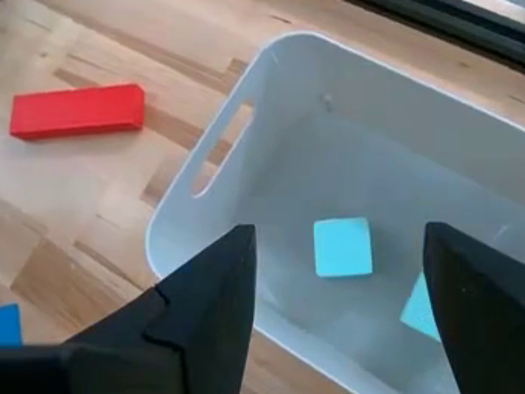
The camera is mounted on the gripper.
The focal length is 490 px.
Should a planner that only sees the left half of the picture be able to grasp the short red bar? Yes.
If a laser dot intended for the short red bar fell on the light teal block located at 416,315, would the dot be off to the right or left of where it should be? Right.
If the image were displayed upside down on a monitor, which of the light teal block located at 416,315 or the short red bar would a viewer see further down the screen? The short red bar.
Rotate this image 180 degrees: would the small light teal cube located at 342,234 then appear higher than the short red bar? Yes.
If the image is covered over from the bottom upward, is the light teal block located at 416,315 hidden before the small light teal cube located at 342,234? Yes.
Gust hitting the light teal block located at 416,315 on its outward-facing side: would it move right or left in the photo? Left.
